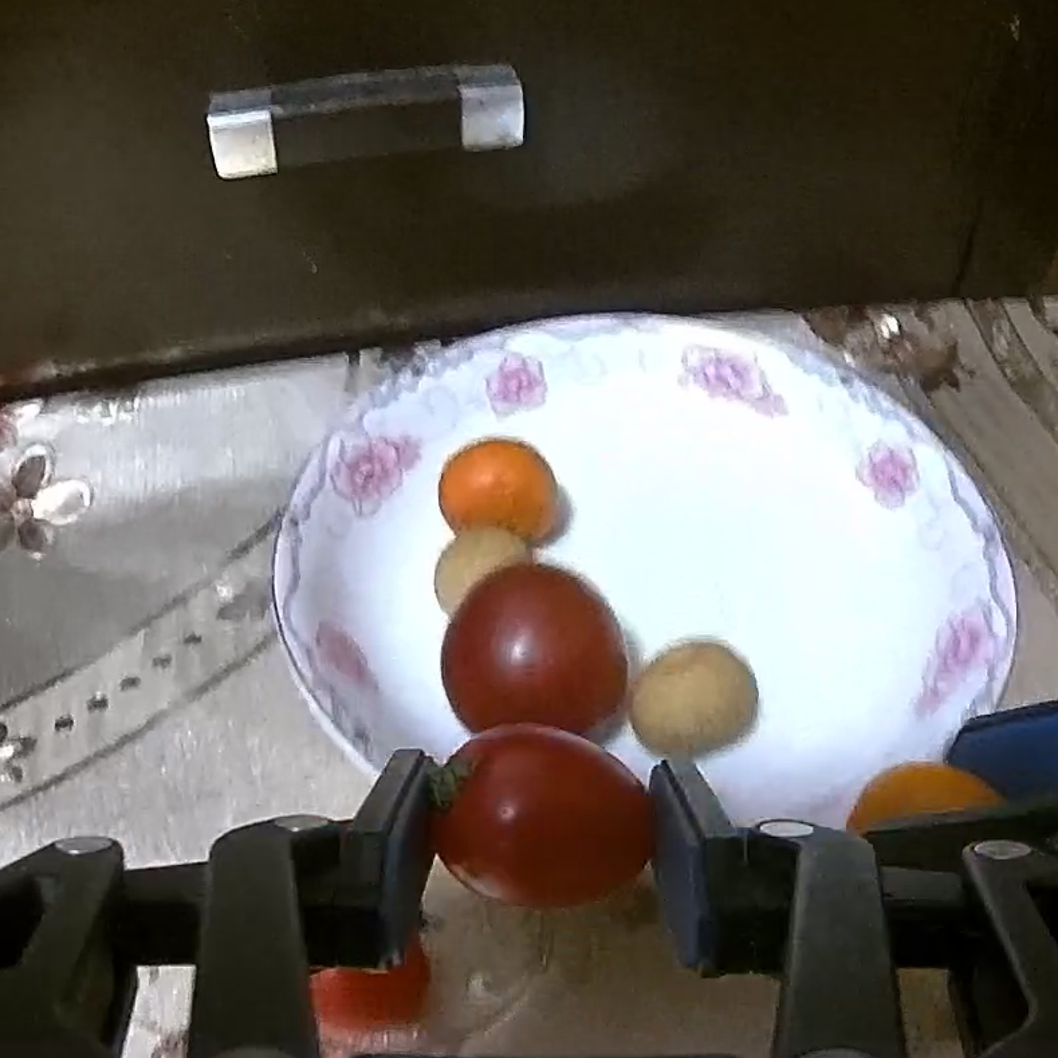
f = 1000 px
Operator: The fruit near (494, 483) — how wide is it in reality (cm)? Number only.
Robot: 3.0
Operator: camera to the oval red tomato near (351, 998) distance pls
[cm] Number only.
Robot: 17.1
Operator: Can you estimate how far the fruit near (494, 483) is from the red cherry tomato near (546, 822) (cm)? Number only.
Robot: 12.7
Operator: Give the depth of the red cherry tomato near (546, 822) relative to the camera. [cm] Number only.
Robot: 13.3
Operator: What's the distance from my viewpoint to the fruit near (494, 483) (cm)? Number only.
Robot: 24.8
